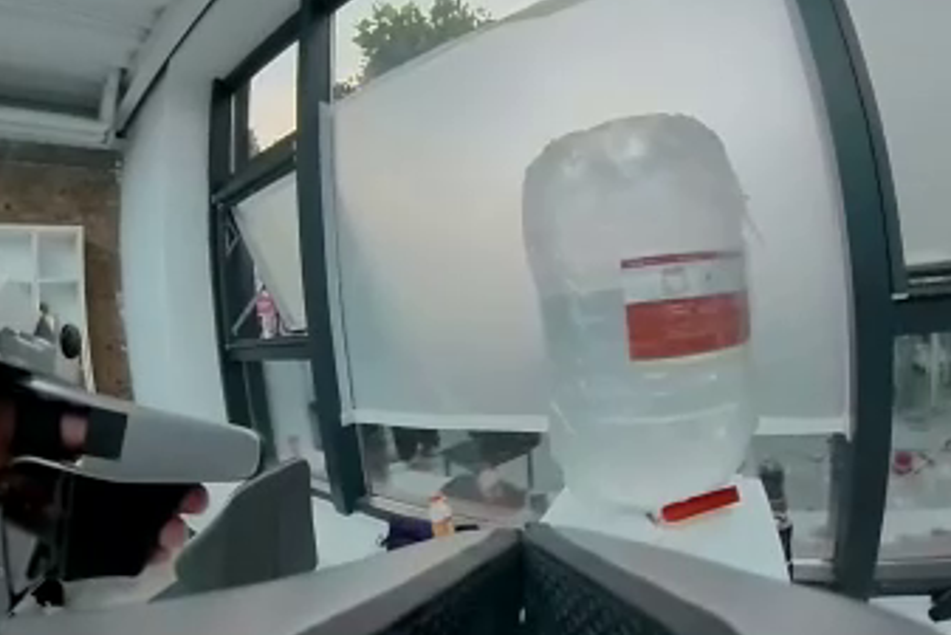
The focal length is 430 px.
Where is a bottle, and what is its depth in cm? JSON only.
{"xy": [630, 207], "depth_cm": 39.2}
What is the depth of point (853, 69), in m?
0.659
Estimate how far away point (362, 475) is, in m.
1.578
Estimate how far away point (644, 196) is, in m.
0.386
